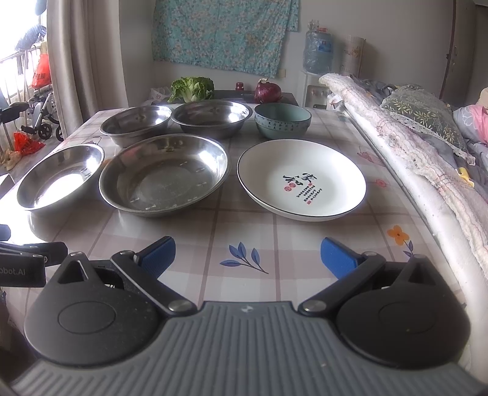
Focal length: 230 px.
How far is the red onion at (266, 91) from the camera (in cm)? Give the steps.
Physical size ~ 9.3 cm
Opposite edges: (254, 91), (281, 91)
Size in pixels = 281 - 254 = 27 px
Depth = focal length * physical size / size in pixels = 230 * 9.3 / 27 = 79.2 cm
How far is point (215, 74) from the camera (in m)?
2.039
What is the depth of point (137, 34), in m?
1.506
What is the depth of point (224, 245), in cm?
25.0
